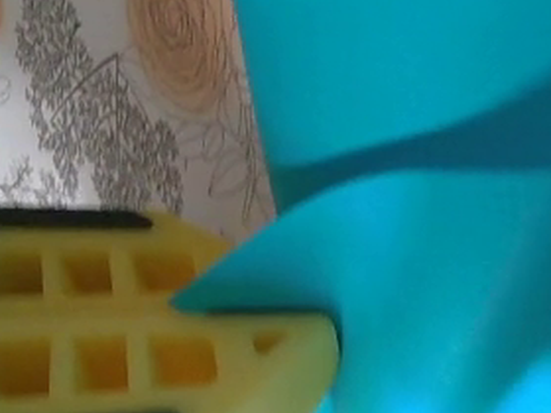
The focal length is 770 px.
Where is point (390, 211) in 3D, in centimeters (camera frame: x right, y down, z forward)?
(1.7, 0.1, 11.4)

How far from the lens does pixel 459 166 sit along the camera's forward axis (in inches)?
4.17

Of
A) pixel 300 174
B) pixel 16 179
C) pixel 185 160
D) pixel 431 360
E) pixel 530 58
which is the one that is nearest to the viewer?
pixel 530 58

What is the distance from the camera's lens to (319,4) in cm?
12.4

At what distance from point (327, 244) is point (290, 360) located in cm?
2.0

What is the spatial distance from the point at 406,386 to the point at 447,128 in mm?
43

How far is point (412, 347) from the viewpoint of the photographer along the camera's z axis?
0.393 ft

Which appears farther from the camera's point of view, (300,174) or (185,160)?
(185,160)

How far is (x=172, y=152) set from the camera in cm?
17.6

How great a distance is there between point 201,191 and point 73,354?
59 mm

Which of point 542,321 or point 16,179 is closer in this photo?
point 542,321

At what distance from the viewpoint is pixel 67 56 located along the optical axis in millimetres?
207

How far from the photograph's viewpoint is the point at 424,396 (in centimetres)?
12.0

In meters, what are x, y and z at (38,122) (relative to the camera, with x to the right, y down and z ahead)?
(-0.067, -0.024, 0.235)

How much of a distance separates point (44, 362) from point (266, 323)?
0.112 feet

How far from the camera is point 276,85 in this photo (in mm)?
138

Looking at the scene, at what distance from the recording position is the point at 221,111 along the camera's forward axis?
157mm

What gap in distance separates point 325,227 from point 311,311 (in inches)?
0.82

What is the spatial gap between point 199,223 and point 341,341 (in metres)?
0.051

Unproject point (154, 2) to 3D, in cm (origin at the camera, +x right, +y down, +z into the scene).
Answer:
(-2.5, -4.2, 16.7)

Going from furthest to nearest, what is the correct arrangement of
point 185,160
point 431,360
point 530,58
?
point 185,160
point 431,360
point 530,58

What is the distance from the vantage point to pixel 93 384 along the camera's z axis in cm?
12.3

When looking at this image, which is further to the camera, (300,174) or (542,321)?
(300,174)
